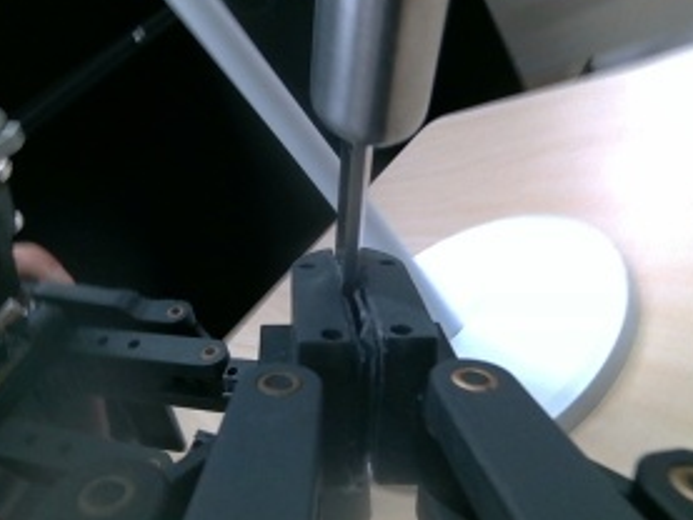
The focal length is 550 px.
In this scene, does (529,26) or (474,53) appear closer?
(474,53)

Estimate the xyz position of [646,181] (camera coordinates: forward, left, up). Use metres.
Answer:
(0.373, -0.194, 0.051)

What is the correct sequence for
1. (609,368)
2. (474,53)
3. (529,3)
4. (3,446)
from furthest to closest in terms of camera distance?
(529,3)
(474,53)
(609,368)
(3,446)

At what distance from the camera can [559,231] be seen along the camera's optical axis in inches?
14.64

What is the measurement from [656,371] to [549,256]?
10.5cm

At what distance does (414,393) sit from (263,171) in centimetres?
107.7

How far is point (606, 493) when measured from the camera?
56mm

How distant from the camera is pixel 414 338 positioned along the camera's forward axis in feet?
0.27

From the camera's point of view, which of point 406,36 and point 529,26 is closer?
point 406,36

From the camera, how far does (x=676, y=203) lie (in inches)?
13.44

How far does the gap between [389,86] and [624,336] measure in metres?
0.25

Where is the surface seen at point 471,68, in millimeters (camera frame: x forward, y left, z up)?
(1435, -318, 493)

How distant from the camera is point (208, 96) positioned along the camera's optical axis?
3.410 ft

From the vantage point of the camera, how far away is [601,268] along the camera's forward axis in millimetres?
319

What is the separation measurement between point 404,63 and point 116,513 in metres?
0.06

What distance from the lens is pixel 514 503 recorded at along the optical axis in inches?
2.14

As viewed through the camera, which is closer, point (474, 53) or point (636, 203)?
point (636, 203)

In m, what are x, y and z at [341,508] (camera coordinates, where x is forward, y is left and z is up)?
(0.091, 0.001, -0.042)

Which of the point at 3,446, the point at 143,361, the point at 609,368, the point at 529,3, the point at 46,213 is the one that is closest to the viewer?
the point at 3,446

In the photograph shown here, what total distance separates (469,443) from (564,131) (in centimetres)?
47.6

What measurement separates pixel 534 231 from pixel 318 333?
32.6 cm

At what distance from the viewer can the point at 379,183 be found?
0.65 meters

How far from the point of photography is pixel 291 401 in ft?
0.22
